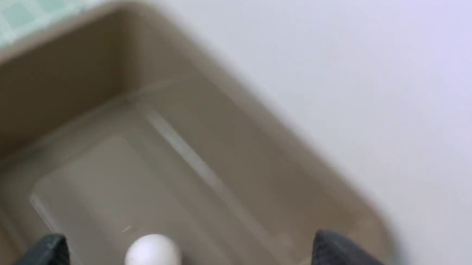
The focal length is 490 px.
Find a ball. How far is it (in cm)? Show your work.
Pixel: (154, 254)
Endpoints: (124, 262), (180, 262)
Apparent size = 180 - 124 = 56 px
Physical size ≈ 4.1 cm
Distance from the camera = focal length × physical size / apparent size = 490 × 4.1 / 56 = 35.9 cm
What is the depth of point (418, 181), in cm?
29.1
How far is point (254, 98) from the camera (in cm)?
36.0
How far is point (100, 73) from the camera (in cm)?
44.1
